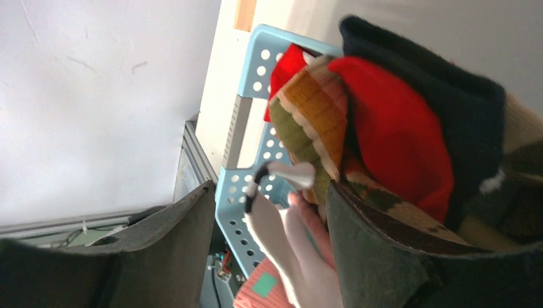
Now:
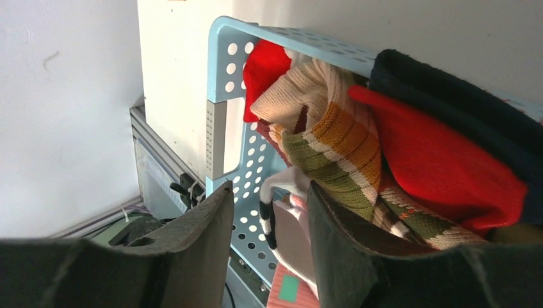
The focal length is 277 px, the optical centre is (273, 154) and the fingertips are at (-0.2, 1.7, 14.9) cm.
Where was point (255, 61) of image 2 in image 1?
[281, 66]
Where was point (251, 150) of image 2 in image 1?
[267, 153]
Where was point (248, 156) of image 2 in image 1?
[263, 158]
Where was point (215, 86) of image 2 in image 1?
[244, 82]
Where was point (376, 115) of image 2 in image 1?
[350, 91]
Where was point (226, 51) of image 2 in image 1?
[259, 54]
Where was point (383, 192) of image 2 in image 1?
[349, 173]
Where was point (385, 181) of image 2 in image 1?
[353, 163]
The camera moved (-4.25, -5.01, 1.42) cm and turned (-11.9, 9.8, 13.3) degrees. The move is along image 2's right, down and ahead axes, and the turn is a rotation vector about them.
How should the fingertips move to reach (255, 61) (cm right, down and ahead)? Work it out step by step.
Match in image 1: (281, 66)
Lens distortion: small
With the camera's turn undone = (281, 66) rotated by (11.9, -9.8, -13.3) degrees = (202, 2)
Parallax in y = 2 - 61 = -59 px
Pixels from centre = 2 - 154 = -152 px
Depth = (focal length × move down - pixels from centre × move ahead) / parallax = (277 × (-5.01) - (-152) × 1.42) / (-59) = (-1387.77 - (-215.84)) / (-59) = -1171.93 / (-59) = 19.9 cm
Right of the camera = (x - centre x) × depth / focal length = (255 - 273) × 19.9 / 277 = -1.3 cm
Down from the camera = (y - centre y) × depth / focal length = (61 - 154) × 19.9 / 277 = -6.7 cm
Offset = (right, down, depth) - fingertips = (-1.3, -6.7, 19.9) - (-0.2, 1.7, 14.9) = (-1.1, -8.4, 5.0) cm
Is that point where the fingertips would close? no
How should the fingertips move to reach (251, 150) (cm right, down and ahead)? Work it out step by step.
Match in image 1: (267, 153)
Lens distortion: small
With the camera's turn undone = (267, 153) rotated by (11.9, -9.8, -13.3) degrees = (212, 102)
Parallax in y = 102 - 150 = -48 px
Pixels from centre = 102 - 154 = -52 px
Depth = (focal length × move down - pixels from centre × move ahead) / parallax = (277 × (-5.01) - (-52) × 1.42) / (-48) = (-1387.77 - (-73.84)) / (-48) = -1313.93 / (-48) = 27.4 cm
Right of the camera = (x - centre x) × depth / focal length = (251 - 273) × 27.4 / 277 = -2.2 cm
Down from the camera = (y - centre y) × depth / focal length = (150 - 154) × 27.4 / 277 = -0.4 cm
Offset = (right, down, depth) - fingertips = (-2.2, -0.4, 27.4) - (-0.2, 1.7, 14.9) = (-2.0, -2.1, 12.5) cm
Is that point where the fingertips would close? no
